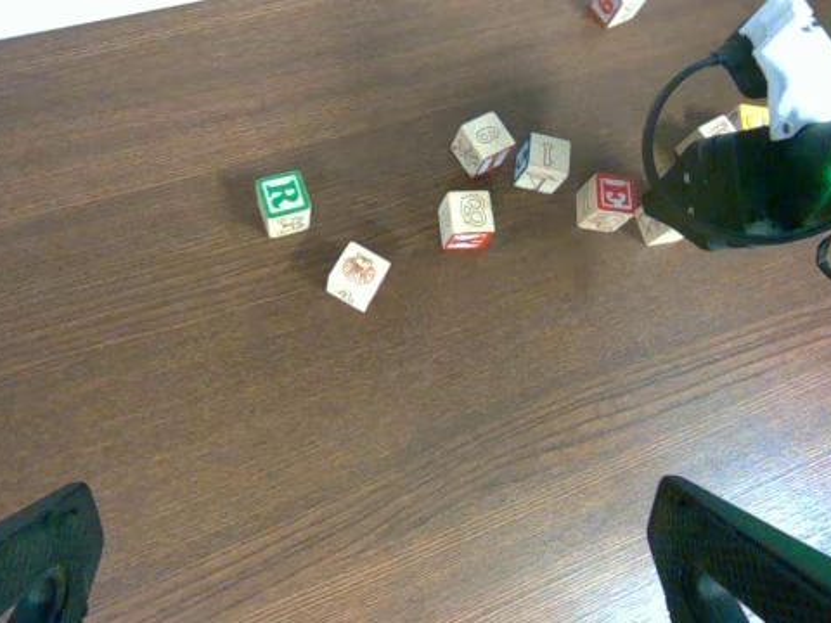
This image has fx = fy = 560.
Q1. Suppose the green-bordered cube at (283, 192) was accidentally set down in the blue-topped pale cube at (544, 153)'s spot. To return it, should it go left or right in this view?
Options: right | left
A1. left

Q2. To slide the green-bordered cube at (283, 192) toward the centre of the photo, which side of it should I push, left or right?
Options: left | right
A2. left

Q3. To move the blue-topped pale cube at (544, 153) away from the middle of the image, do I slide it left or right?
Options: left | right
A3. right

